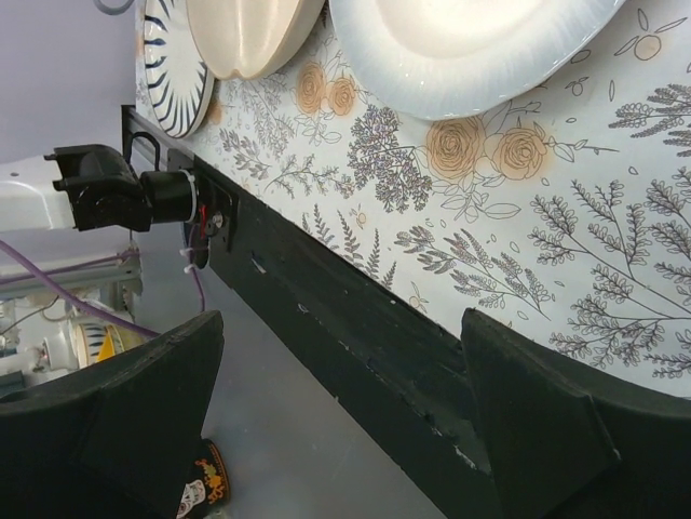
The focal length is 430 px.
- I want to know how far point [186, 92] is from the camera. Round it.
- About 20 inches.
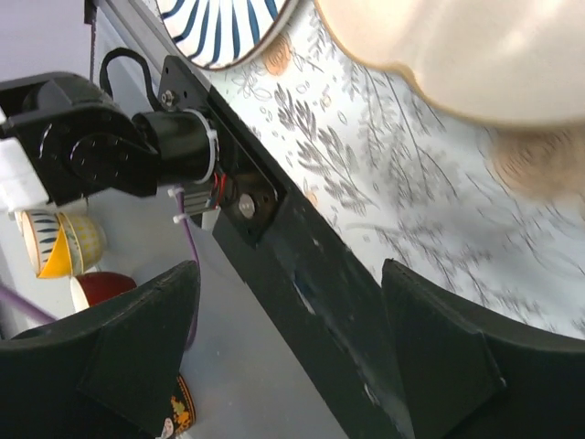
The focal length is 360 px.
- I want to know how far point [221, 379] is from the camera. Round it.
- About 17 inches.
